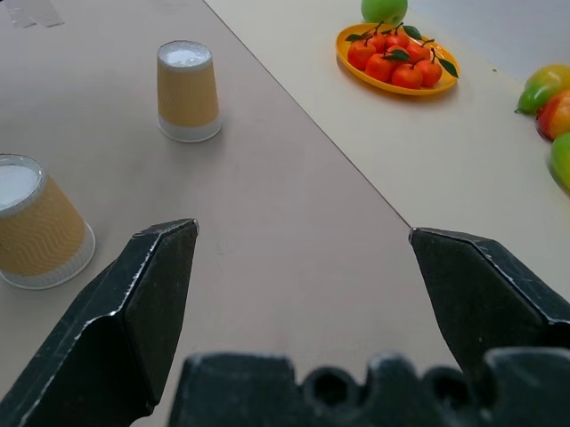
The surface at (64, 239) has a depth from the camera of 25.2 centimetres.
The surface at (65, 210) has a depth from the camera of 24.9 centimetres.
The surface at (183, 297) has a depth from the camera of 8.7 centimetres.
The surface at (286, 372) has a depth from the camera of 5.1 centimetres.
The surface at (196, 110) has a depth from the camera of 35.7 centimetres.
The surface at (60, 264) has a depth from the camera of 25.9 centimetres.
